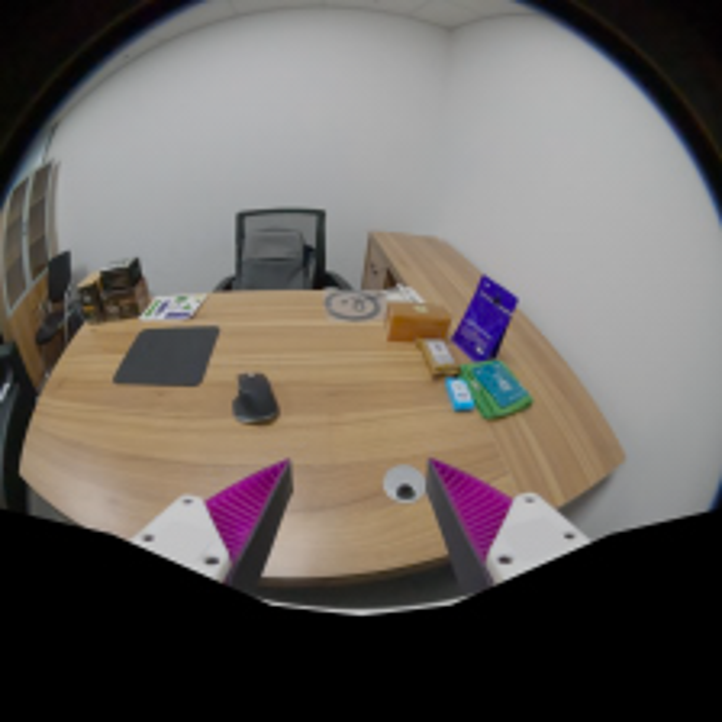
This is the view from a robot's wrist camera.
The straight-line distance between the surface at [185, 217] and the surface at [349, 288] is 136.8 centimeters.
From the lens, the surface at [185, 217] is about 146.4 centimeters away.
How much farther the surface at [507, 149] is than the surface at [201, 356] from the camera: 31.1 centimeters.
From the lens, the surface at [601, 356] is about 64.9 centimeters away.
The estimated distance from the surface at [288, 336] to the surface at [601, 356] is 93.9 centimeters.
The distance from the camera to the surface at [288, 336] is 65.3 centimeters.
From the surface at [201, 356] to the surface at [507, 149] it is 143.2 centimeters.
